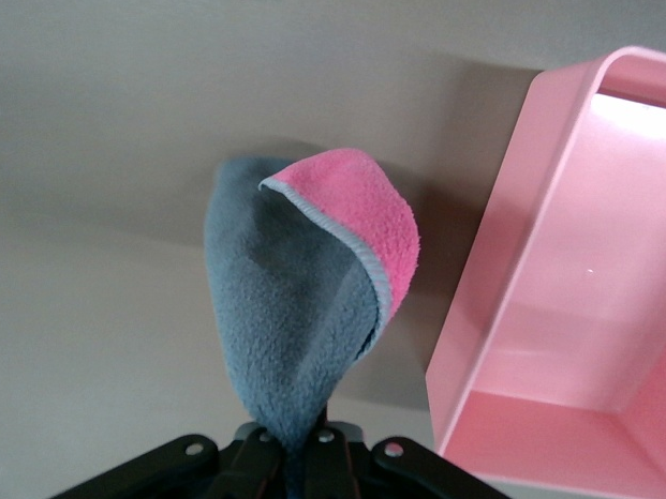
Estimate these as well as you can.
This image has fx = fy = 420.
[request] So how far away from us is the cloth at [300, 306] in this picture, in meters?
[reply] 0.142 meters
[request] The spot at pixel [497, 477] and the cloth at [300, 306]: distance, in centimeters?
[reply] 29.2 centimeters
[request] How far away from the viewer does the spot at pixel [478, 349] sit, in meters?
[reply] 0.294 meters
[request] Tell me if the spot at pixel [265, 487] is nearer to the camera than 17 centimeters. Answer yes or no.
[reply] yes
